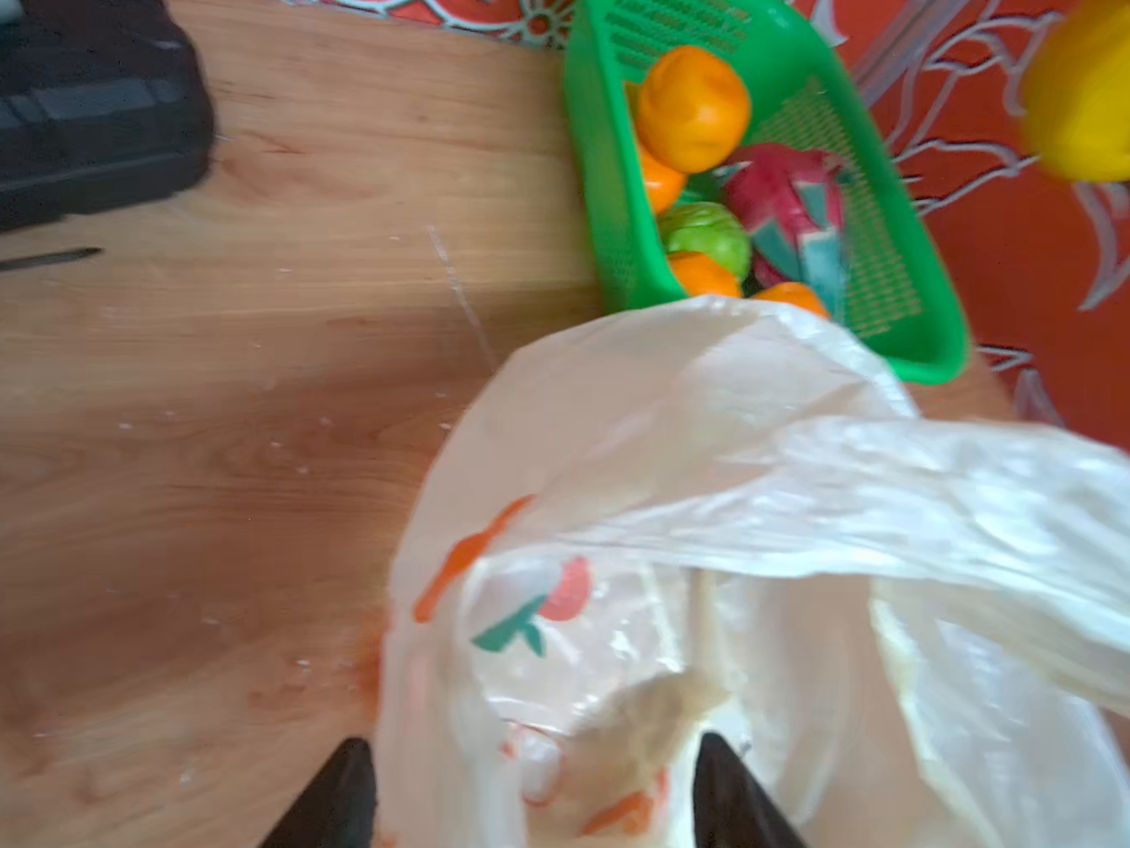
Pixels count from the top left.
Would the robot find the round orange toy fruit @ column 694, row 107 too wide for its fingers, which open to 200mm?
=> no
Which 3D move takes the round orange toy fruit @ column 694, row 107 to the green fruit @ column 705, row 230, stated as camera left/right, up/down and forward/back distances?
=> right by 9mm, then down by 73mm, then forward by 6mm
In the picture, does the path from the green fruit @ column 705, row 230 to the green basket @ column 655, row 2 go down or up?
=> up
